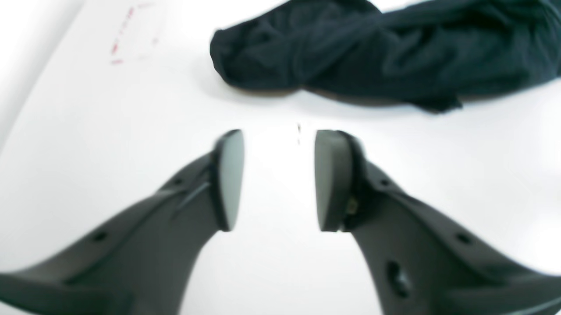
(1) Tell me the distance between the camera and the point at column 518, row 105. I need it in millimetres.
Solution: 210 mm
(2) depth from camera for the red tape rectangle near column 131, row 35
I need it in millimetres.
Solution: 403 mm
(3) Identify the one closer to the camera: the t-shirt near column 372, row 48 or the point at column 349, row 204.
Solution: The point at column 349, row 204
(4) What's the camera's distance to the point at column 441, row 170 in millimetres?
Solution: 198 mm
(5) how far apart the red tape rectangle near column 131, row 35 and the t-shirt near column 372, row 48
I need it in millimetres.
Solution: 408 mm
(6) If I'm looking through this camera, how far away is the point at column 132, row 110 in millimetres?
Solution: 318 mm
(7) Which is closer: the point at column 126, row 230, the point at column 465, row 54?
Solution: The point at column 126, row 230
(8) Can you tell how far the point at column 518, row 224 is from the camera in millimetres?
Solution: 169 mm
